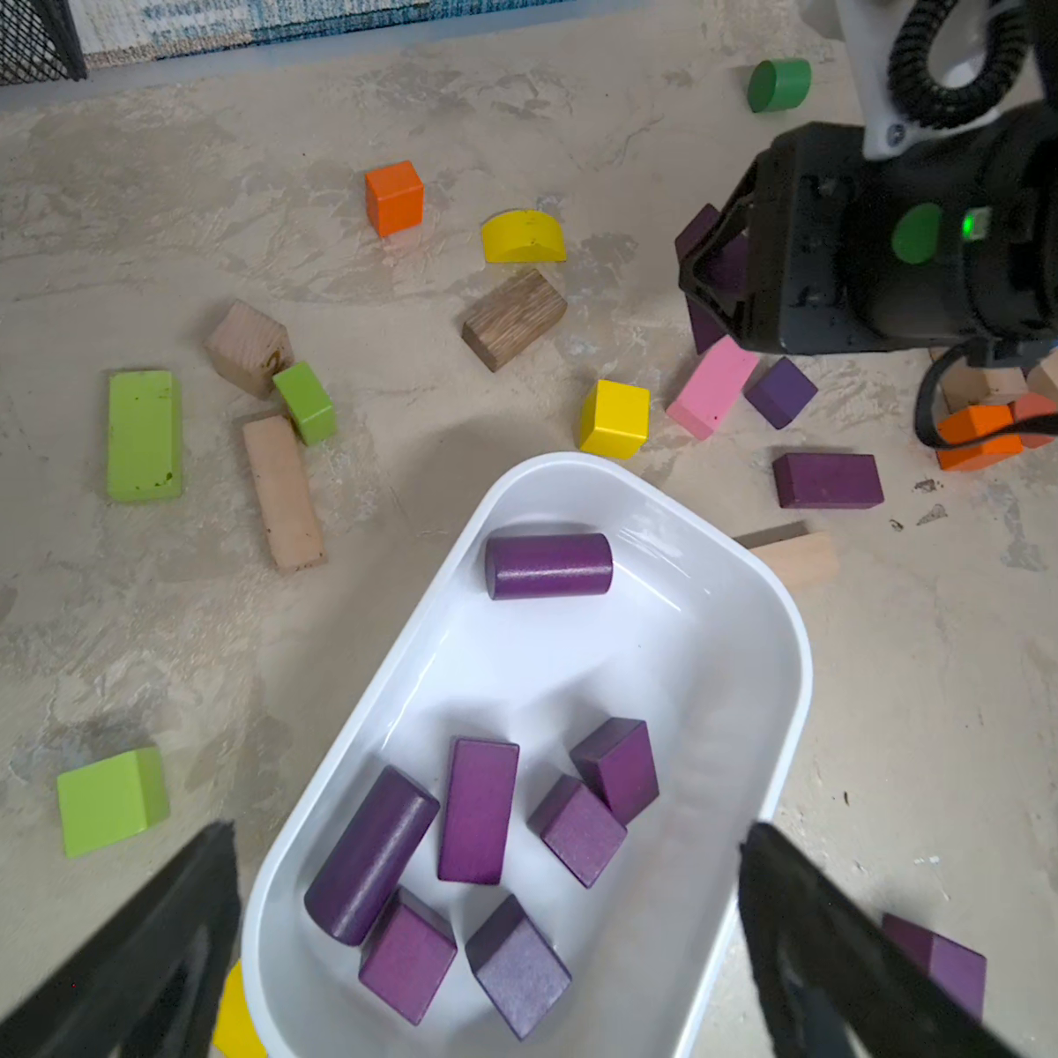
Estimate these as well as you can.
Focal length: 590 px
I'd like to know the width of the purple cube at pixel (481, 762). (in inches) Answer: 1
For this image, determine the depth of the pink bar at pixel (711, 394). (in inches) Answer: 14
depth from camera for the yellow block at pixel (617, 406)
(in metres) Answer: 0.32
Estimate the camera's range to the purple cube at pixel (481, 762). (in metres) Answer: 0.26
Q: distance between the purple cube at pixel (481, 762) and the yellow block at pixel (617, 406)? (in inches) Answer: 7
